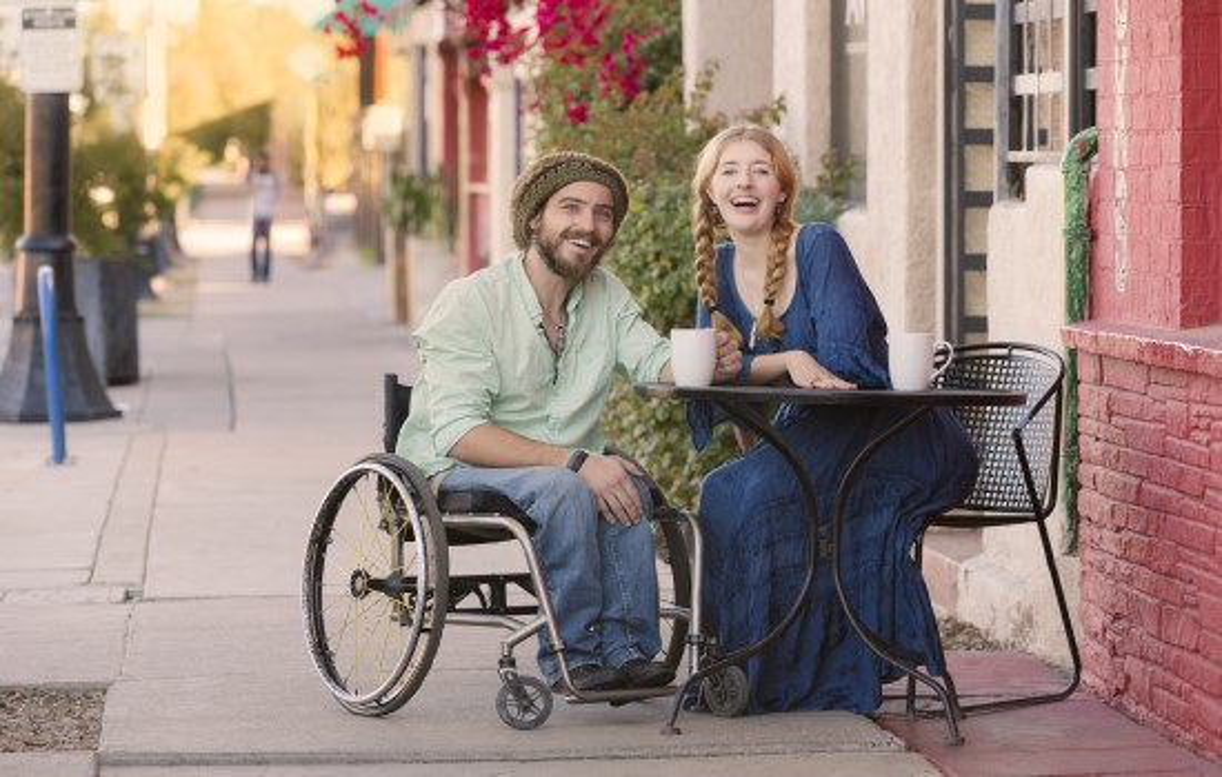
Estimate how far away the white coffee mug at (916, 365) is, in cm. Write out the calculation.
Edges: (888, 360), (953, 360)
True span: about 15.4 cm
Apparent span = 953 - 888 = 65 px
Focal length: about 4280 px
Distance = focal length * true span / apparent span = 4280 * 15.4 / 65 = 1014.0 cm
